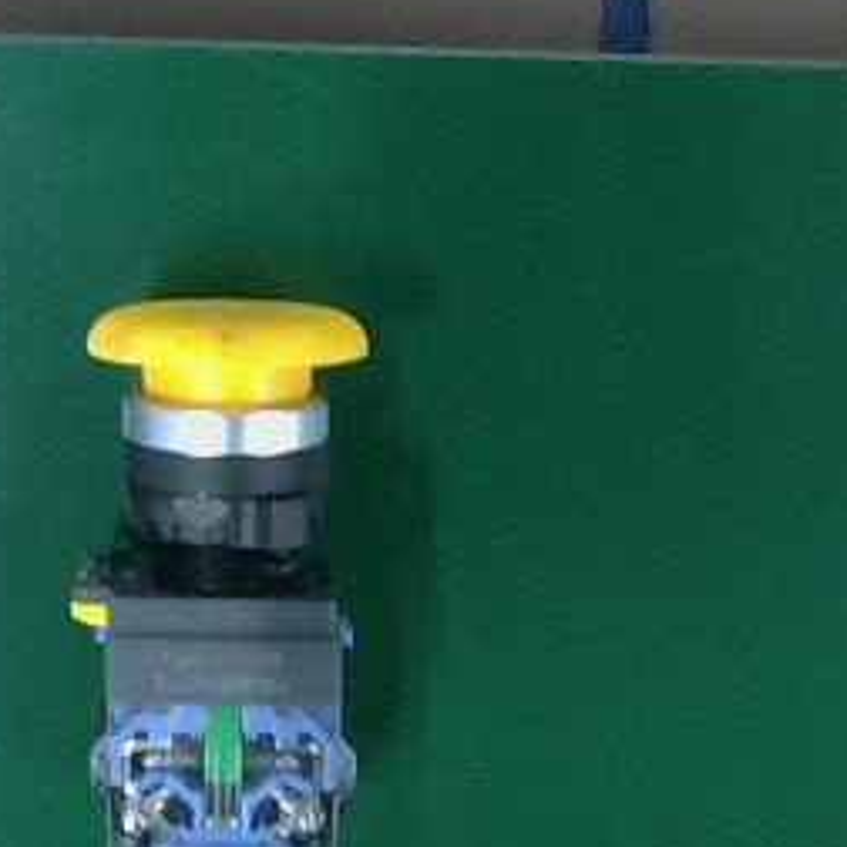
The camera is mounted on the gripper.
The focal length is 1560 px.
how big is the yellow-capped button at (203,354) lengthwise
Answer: ~39 millimetres
